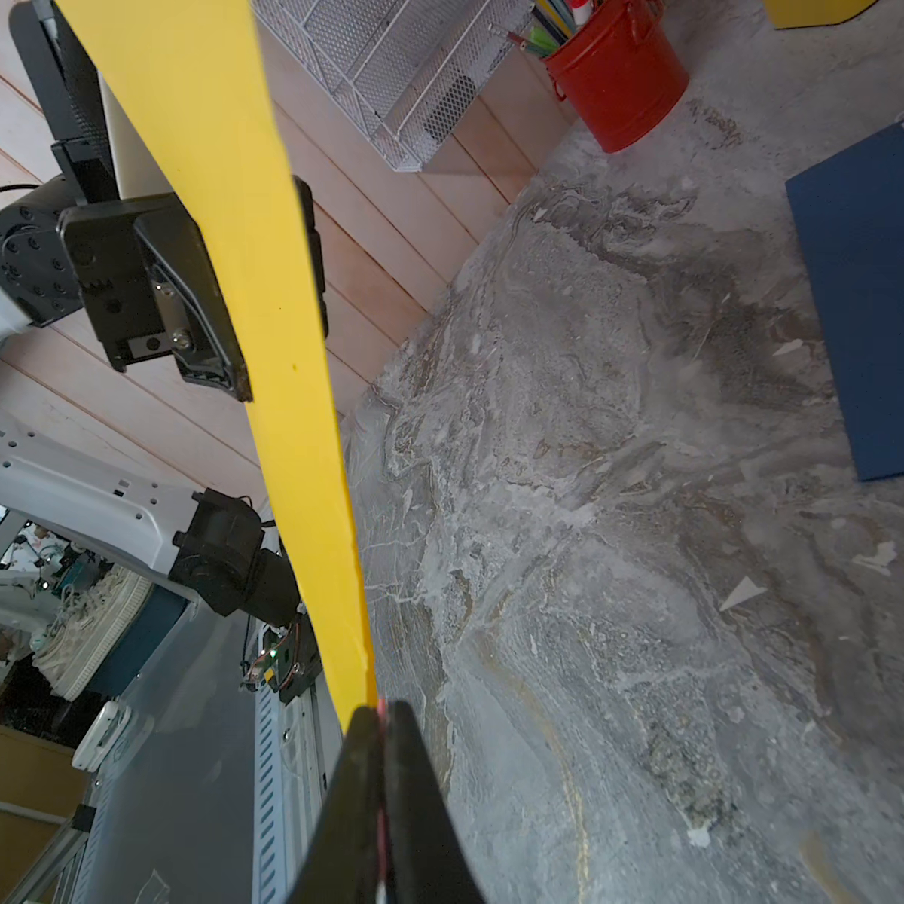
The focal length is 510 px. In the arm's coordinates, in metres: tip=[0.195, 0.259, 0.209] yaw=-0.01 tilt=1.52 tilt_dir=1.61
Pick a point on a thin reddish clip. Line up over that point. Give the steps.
Thin reddish clip: at (383, 814)
Where the gripper would land: below the picture
Offset right in the picture ~ 0.010 m
Offset up in the picture ~ -0.021 m, after correcting for the viewing angle (in raw pixels, the point is above the landing spot)
Picture right, in the arm's axes = (cos(yaw), sin(yaw)) = (cos(-0.01), sin(-0.01)) = (1.000, -0.010)
Picture up, in the arm's axes = (-sin(yaw), cos(yaw)) = (0.010, 1.000)
Move = offset right * picture right + offset up * picture up = 0.010 * (1.000, -0.010) + (-0.021) * (0.010, 1.000) = (0.010, -0.021) m
Goal = tip + move = (0.195, 0.259) + (0.010, -0.021) = (0.205, 0.238) m
Length of the move = sqrt(0.010**2 + (-0.021)**2) = 0.023 m
Lined up to begin with (within 0.02 m)? 0.023 >= 0.02, so no
